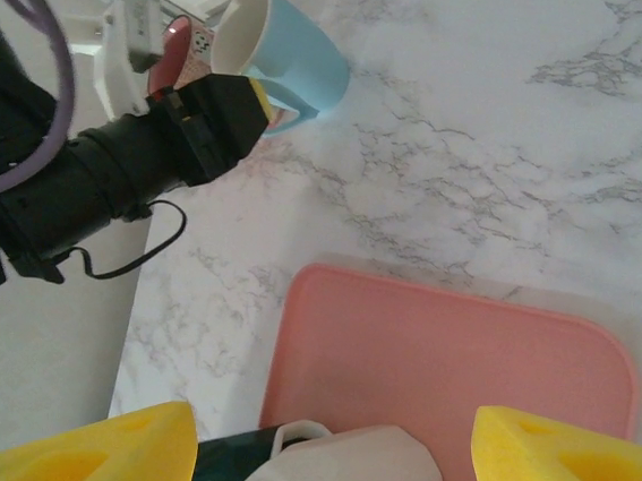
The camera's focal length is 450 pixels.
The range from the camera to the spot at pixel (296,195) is 44.1 cm.
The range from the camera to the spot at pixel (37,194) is 23.7 cm.
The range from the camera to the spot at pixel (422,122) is 34.5 cm.
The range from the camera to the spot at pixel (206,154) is 29.7 cm.
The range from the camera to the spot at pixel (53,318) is 64.5 cm.
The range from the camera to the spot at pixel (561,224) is 25.7 cm.
